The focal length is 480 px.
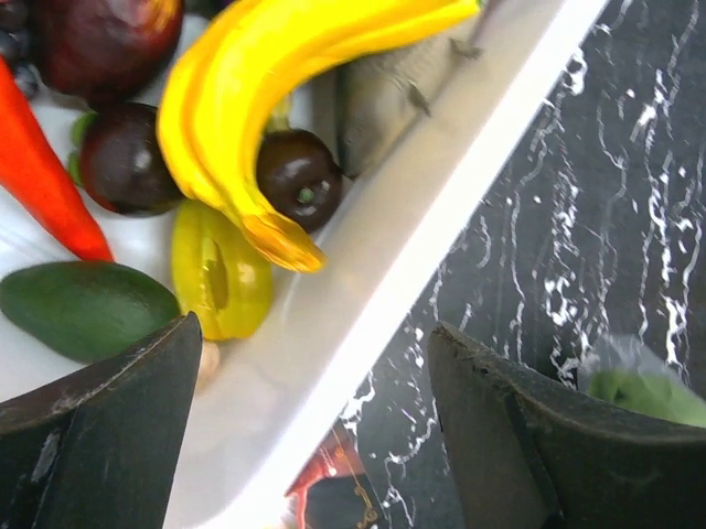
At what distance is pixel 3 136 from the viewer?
21.3 cm

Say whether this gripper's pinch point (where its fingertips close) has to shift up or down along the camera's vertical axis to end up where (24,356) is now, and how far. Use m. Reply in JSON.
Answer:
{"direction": "down", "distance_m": 0.036}

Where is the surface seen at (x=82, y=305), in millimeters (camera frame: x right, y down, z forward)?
(-143, 22, 241)

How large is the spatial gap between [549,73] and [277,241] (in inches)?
5.66

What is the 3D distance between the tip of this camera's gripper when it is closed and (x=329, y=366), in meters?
0.05

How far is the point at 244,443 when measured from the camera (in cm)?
21.1

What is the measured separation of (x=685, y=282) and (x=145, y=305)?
1.544 feet

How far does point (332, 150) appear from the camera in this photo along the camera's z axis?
30.0 centimetres

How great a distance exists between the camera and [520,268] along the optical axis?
39.9 cm

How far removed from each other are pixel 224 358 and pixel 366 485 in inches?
6.27

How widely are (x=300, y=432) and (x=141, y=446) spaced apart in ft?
0.34

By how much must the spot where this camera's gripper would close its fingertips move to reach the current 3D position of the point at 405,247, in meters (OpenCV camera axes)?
(0.035, -0.027, 0.055)

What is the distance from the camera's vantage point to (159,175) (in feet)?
0.81

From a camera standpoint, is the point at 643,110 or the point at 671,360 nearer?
the point at 643,110

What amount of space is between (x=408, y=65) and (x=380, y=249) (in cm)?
11.4

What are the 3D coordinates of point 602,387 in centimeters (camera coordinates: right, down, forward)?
(21.0, 10.4, 41.4)

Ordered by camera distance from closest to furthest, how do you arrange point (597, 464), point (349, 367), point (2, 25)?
point (597, 464)
point (349, 367)
point (2, 25)

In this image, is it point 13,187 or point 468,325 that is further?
point 468,325

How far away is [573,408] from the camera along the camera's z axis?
81mm

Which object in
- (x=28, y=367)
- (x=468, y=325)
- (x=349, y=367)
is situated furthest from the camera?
(x=468, y=325)

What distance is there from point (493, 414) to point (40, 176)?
0.24 meters

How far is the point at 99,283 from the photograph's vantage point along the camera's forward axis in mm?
245

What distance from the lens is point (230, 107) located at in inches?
8.42

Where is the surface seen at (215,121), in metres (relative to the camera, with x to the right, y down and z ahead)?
(-0.063, -0.065, 0.213)

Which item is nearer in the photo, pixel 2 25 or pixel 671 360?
pixel 2 25

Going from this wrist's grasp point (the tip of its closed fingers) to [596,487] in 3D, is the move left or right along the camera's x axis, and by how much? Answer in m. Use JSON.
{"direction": "right", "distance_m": 0.043}

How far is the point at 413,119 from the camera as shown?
27.7 cm
